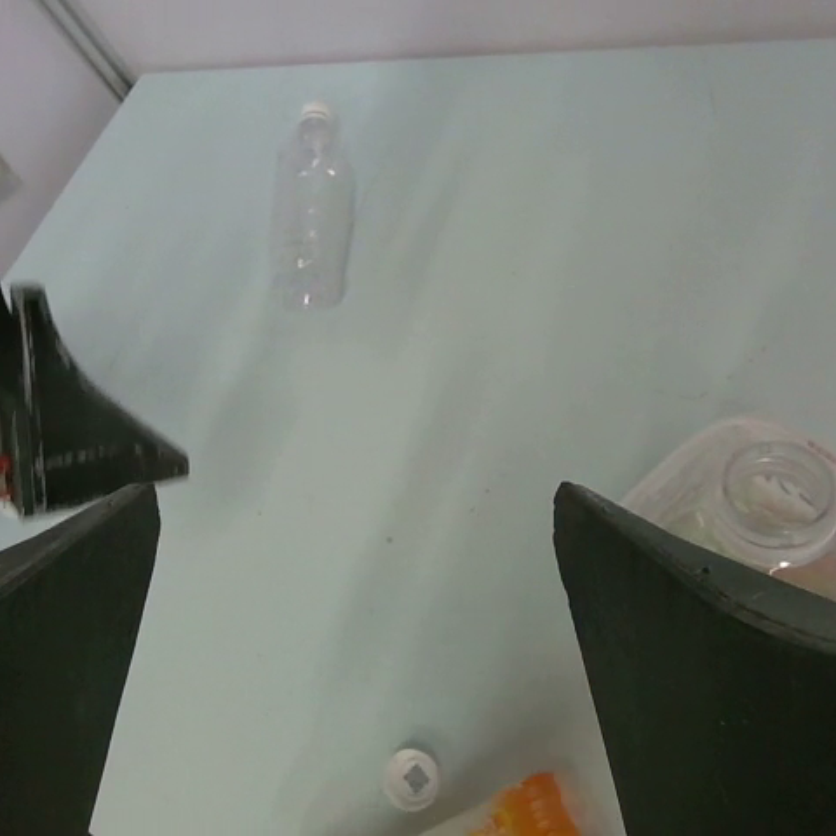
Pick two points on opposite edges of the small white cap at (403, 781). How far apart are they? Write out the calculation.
Real size ~ 3.2 cm
Edge pixels: (384, 781), (439, 781)
Apparent size = 439 - 384 = 55 px
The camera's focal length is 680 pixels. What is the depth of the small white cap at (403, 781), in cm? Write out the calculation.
Depth = focal length * real size / apparent size = 680 * 3.2 / 55 = 39.6 cm
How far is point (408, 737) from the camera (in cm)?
38.9
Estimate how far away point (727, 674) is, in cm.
7.9
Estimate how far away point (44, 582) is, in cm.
9.7
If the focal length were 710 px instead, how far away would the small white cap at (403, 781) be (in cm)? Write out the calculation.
Depth = focal length * real size / apparent size = 710 * 3.2 / 55 = 41.3 cm
